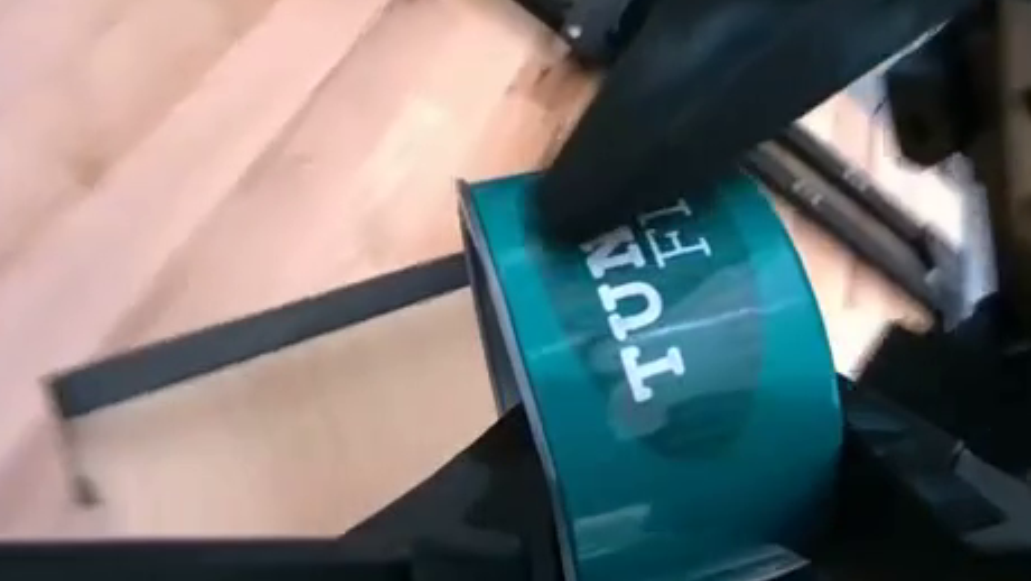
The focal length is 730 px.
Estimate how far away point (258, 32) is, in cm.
41.1
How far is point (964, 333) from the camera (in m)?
0.161
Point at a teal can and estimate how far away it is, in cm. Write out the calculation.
Location: (655, 333)
Opposite edges: (529, 415), (822, 323)
Size in pixels = √((822 - 529)² + (415 - 323)²) = 307 px
True size ≈ 3.5 cm
Depth = focal length · true size / size in pixels = 730 · 3.5 / 307 = 8.3 cm
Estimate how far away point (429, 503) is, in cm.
6.3
